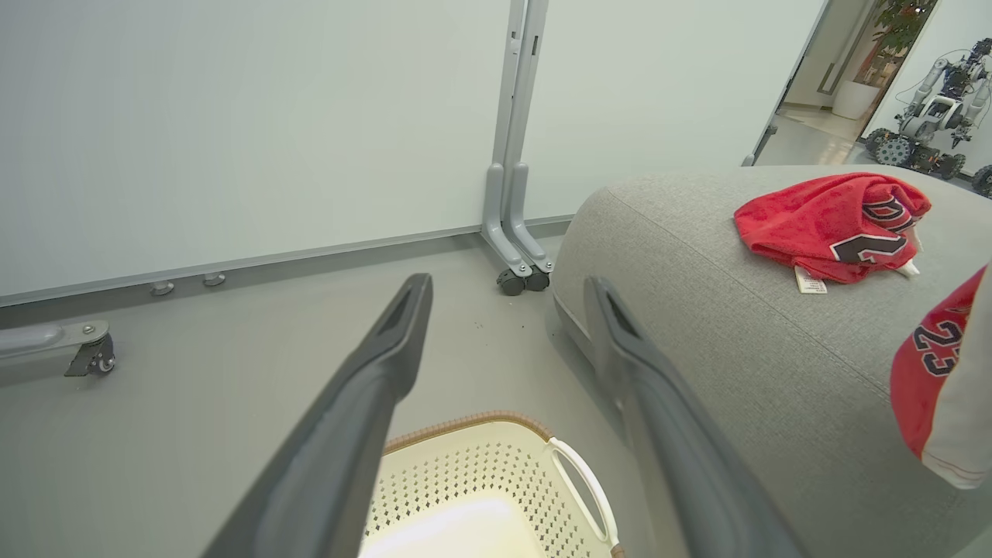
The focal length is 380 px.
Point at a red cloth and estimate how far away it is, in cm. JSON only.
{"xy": [824, 225], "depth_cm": 37.8}
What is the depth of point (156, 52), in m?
0.496
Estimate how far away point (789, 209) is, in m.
0.423
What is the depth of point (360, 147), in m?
0.703
